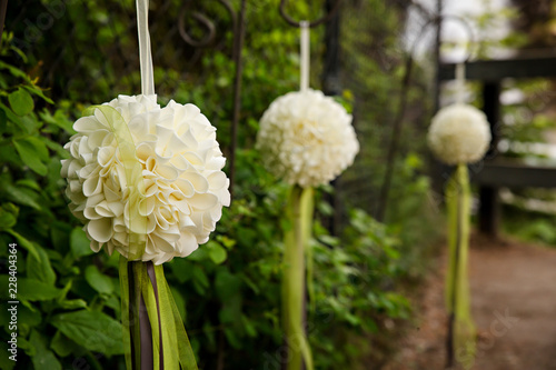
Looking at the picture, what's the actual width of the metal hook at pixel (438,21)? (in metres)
The metal hook at pixel (438,21): about 0.14 m.

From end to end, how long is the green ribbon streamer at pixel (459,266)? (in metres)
It's about 0.49 m long.

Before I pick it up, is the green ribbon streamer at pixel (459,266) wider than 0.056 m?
No.

